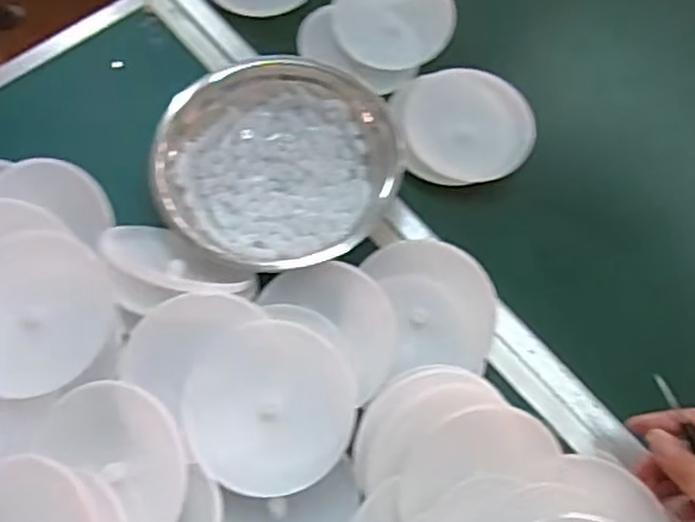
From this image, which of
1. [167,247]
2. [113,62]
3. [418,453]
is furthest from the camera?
[113,62]

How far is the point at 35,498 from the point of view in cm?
41.3

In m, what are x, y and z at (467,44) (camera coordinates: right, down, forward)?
(0.210, -0.379, 1.237)

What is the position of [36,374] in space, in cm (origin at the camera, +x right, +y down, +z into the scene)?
(-20.9, 7.6, 47.4)

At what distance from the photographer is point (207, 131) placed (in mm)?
594

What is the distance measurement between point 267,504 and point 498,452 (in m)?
0.159

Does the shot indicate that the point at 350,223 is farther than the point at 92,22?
No

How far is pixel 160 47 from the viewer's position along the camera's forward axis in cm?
67.6

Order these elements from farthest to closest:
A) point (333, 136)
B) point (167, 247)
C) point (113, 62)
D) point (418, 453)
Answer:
point (113, 62) → point (333, 136) → point (167, 247) → point (418, 453)

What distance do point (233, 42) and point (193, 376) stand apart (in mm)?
352

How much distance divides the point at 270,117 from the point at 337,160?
0.232 ft

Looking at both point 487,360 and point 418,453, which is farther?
point 487,360

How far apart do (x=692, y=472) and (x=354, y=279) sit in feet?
0.814

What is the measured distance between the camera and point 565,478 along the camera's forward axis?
1.506 feet

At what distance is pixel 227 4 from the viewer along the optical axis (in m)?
0.690

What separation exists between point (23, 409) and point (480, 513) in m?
0.306

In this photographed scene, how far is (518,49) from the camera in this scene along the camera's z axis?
1224 millimetres

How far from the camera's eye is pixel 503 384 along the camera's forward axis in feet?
1.769

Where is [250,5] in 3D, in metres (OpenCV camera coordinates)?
(-0.095, -0.251, 0.693)

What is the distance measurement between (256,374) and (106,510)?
129mm

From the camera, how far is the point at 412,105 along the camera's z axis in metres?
0.626

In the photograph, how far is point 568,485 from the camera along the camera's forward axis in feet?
1.498
